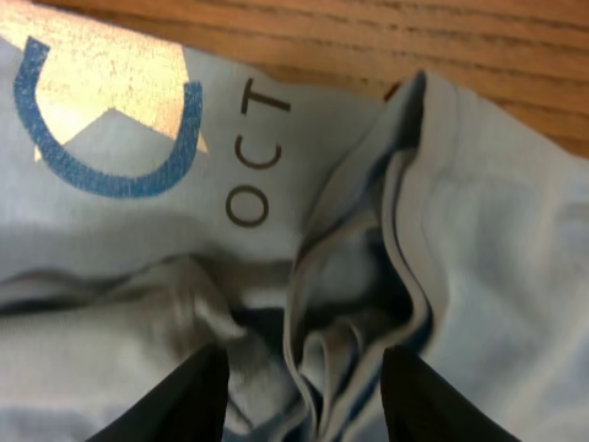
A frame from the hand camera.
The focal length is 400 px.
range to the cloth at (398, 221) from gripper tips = 51mm
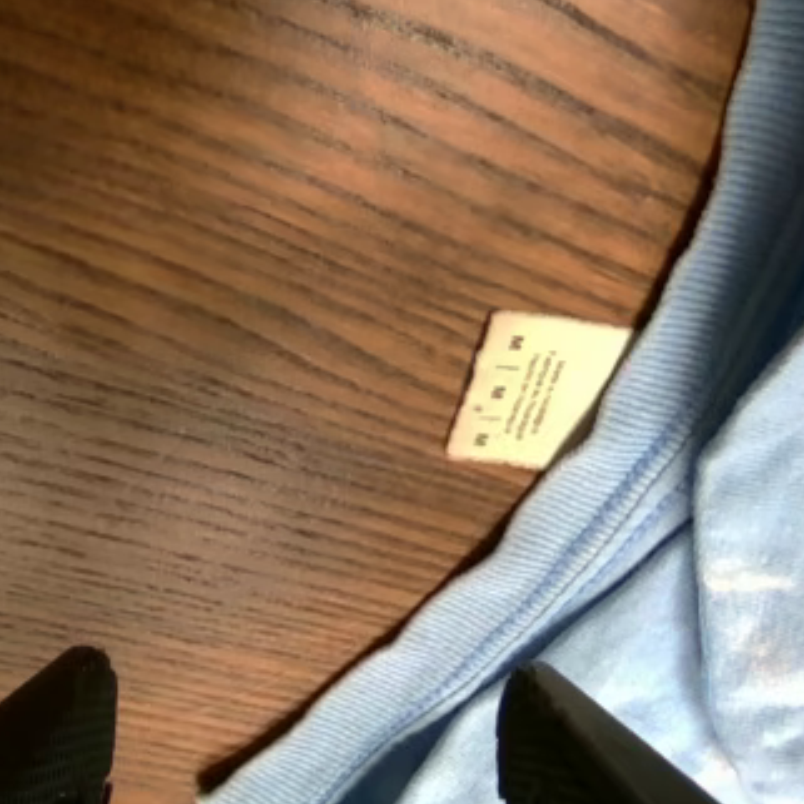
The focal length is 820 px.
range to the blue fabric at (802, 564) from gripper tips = 111mm
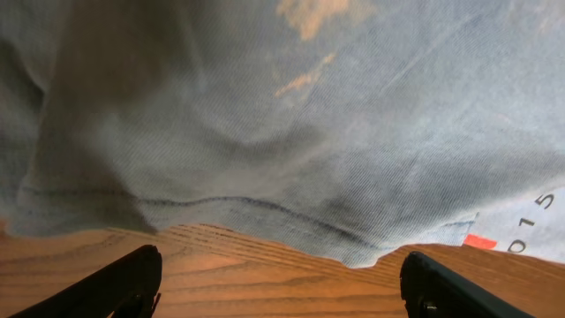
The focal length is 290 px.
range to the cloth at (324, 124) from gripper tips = 53mm
